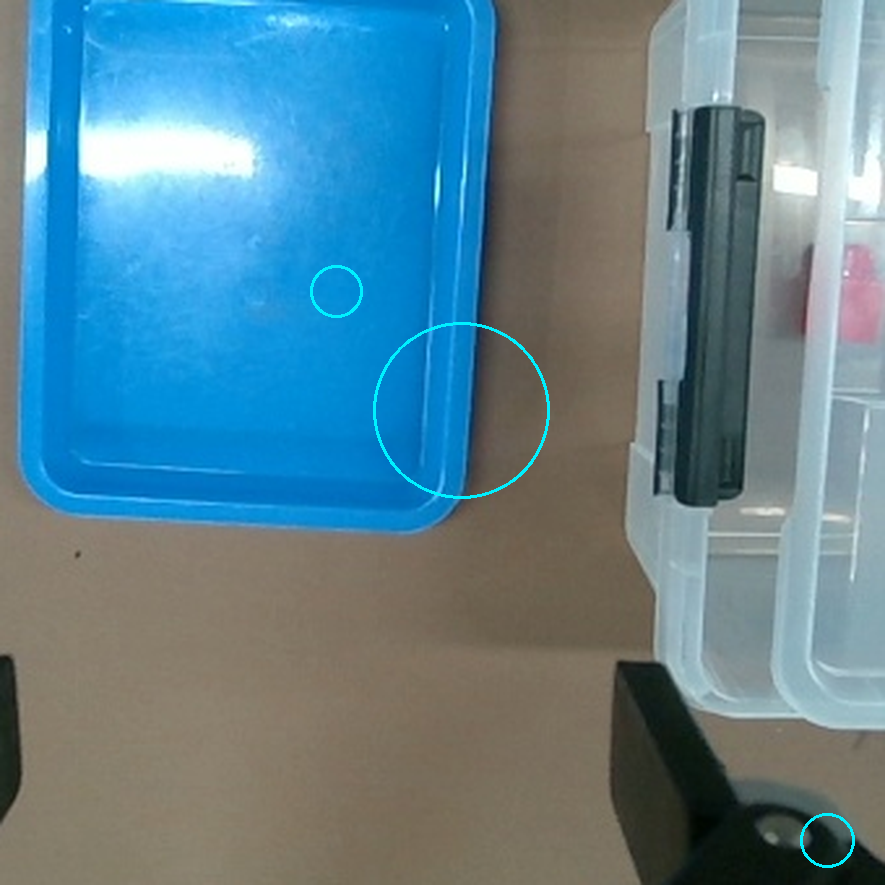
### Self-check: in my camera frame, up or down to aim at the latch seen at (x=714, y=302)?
up

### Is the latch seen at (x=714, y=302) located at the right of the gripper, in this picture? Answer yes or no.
yes

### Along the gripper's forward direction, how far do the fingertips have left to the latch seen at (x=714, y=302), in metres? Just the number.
0.29

